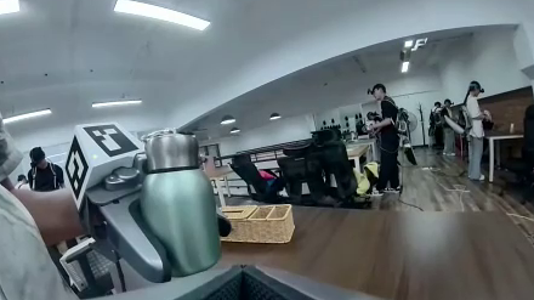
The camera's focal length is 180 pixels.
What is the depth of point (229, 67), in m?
3.56
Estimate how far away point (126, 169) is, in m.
0.18
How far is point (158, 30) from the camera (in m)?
2.76
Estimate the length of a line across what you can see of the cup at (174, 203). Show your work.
Physical size ≈ 6.5 cm
Edge pixels: (142, 212), (212, 194)
Apparent size = √((212 - 142)² + (212 - 194)²) = 72 px
